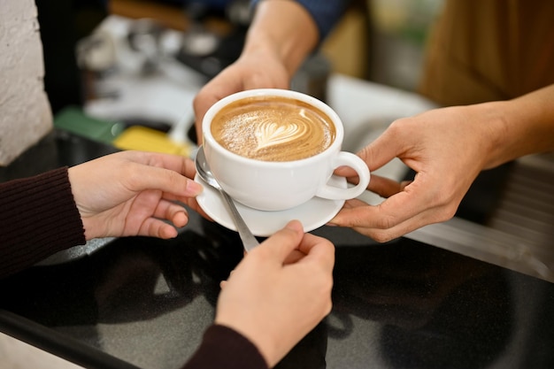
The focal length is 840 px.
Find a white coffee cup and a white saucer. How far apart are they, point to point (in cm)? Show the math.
White coffee cup: pixel (281, 173), depth ≈ 59.3 cm
White saucer: pixel (271, 219), depth ≈ 63.7 cm
Offset across the image ≈ 3.5 cm
Depth offset = 63.7 - 59.3 = 4.4 cm
Total distance = √(offset across the image² + depth offset²) = √(3.5² + 4.4²) = 5.6 cm
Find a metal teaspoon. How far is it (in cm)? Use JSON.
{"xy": [227, 199], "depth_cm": 64.1}
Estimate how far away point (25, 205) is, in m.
0.62
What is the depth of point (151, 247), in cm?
65.4
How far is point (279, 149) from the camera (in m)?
0.63
